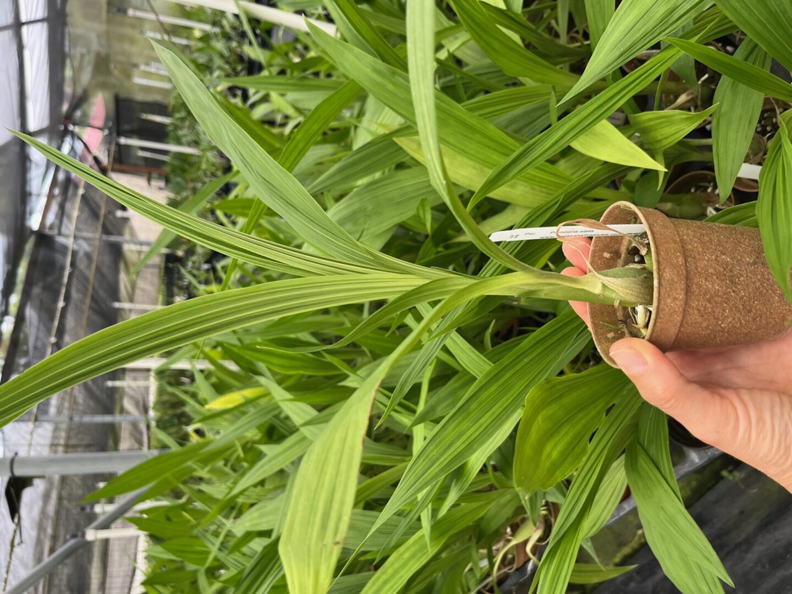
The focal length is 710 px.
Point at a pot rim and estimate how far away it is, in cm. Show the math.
Pixel: (660, 279)
Edges: (616, 366), (644, 209)
Apparent size = sqrt((644 - 616)^2 + (366 - 209)^2) = 159 px
Actual size: about 7.6 cm
Distance = focal length * actual size / apparent size = 710 * 7.6 / 159 = 33.9 cm
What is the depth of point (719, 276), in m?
0.35
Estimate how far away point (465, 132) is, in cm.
40.7
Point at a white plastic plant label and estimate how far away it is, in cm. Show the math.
Pixel: (564, 232)
Edges: (489, 237), (644, 229)
Apparent size = sqrt((644 - 489)^2 + (237 - 229)^2) = 155 px
Actual size: about 7.9 cm
Distance = focal length * actual size / apparent size = 710 * 7.9 / 155 = 36.2 cm
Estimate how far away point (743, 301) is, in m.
0.35
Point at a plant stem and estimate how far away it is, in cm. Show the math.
Pixel: (588, 287)
Edges: (511, 286), (653, 291)
Apparent size = sqrt((653 - 511)^2 + (291 - 286)^2) = 142 px
Actual size: about 7.0 cm
Distance = focal length * actual size / apparent size = 710 * 7.0 / 142 = 35.0 cm
